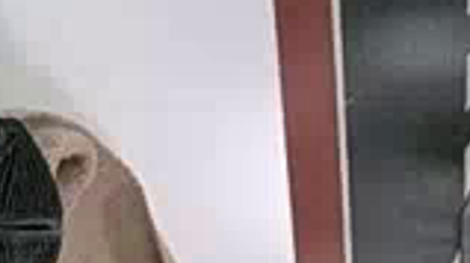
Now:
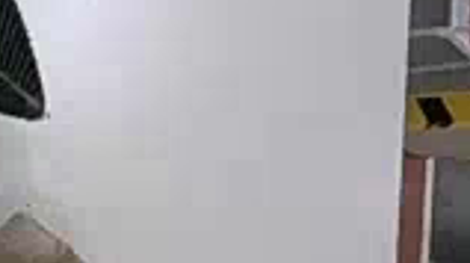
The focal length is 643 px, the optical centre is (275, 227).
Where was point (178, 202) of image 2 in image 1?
out of view
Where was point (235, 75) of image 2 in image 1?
out of view
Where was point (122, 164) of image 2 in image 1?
out of view
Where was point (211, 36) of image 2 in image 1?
out of view
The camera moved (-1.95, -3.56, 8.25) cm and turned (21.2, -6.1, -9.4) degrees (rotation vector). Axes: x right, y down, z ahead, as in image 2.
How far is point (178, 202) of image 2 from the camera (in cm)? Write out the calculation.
Same point in image 1: out of view, so can't triangulate
Depth: about 30.9 cm
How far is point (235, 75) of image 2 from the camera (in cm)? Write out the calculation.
Same point in image 1: out of view, so can't triangulate
Depth: about 32.9 cm
